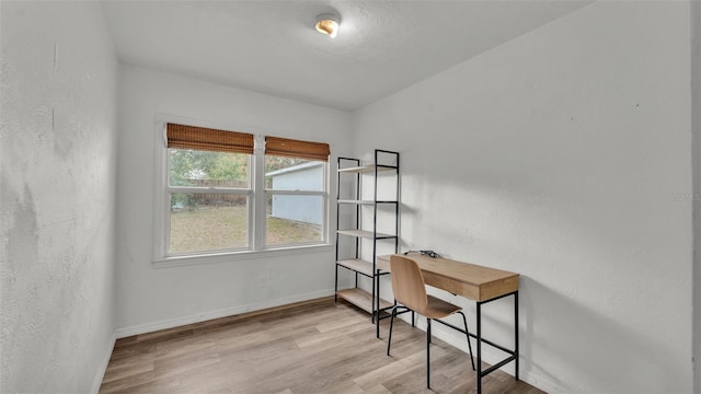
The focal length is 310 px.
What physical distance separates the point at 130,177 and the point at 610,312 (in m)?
3.78

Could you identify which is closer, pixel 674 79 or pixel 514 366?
pixel 674 79

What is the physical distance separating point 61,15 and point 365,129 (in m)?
3.02

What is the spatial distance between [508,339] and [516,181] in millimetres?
1191

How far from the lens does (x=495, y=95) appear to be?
8.15 ft

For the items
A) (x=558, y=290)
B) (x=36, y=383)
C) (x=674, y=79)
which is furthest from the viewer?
(x=558, y=290)

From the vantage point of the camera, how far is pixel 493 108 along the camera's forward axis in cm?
250

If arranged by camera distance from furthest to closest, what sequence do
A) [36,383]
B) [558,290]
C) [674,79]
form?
1. [558,290]
2. [674,79]
3. [36,383]

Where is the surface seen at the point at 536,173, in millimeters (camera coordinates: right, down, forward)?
(1319, -167, 2230)

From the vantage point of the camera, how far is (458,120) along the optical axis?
279 cm

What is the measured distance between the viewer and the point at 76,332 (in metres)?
1.55

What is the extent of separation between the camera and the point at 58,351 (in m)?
1.30

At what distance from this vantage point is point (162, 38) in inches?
93.0

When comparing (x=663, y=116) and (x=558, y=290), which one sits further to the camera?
(x=558, y=290)

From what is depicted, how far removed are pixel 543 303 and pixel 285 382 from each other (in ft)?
6.16

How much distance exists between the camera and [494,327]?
8.02 ft

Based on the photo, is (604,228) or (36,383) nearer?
(36,383)

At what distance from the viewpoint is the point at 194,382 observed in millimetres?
2205

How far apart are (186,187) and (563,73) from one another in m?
3.34

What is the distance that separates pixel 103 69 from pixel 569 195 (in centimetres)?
321

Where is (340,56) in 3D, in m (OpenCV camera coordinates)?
(-0.09, -1.18, 2.63)

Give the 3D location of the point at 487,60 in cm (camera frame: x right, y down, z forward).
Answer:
(111, -110, 253)

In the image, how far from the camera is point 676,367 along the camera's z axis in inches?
63.5
